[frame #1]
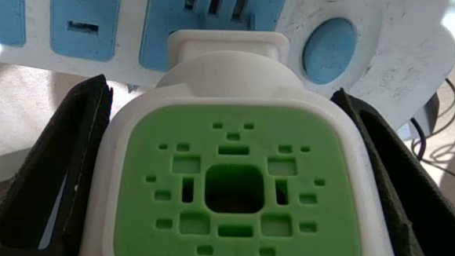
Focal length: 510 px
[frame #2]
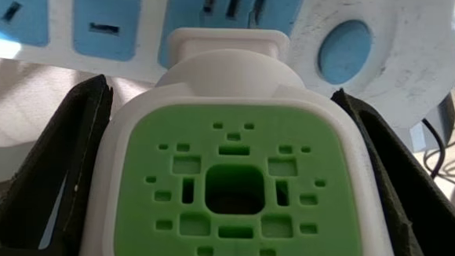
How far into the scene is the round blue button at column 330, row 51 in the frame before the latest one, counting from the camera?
15.0 centimetres.
